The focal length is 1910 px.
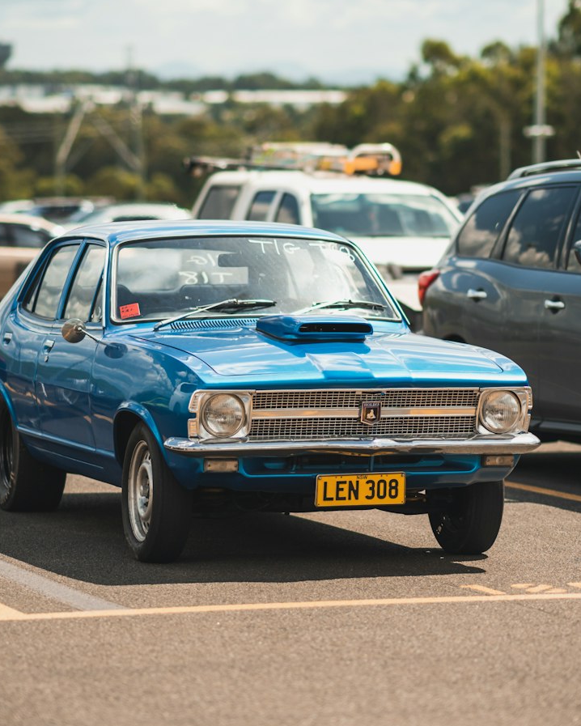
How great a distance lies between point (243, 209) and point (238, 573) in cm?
1141

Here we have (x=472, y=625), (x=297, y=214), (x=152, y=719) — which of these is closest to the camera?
(x=152, y=719)

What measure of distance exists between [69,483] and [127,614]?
180 inches

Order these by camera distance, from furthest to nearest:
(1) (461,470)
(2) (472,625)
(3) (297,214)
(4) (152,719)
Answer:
1. (3) (297,214)
2. (1) (461,470)
3. (2) (472,625)
4. (4) (152,719)

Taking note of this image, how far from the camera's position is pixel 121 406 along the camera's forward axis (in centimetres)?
872

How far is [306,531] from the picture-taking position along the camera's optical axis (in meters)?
9.90

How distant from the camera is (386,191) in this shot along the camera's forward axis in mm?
19070

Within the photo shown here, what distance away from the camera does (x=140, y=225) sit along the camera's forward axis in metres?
10.00

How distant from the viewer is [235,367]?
8.31 meters

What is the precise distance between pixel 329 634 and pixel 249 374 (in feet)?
5.18

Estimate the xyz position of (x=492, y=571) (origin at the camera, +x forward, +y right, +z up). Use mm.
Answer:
(8624, 911, -942)

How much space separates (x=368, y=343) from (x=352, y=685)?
293 cm

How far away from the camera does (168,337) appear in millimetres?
8915

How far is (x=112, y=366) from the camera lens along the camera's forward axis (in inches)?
353

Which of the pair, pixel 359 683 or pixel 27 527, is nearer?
pixel 359 683

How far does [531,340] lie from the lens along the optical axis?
12.1 m

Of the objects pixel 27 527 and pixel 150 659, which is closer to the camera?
pixel 150 659

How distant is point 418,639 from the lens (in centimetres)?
698

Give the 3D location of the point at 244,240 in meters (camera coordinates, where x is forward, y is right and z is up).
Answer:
(9.75, -0.23, 0.62)

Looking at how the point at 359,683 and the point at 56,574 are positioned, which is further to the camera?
the point at 56,574

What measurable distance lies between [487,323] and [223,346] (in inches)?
170

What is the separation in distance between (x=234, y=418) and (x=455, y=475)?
1.10 meters

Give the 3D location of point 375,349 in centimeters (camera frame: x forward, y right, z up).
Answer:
(881, 39, 6)
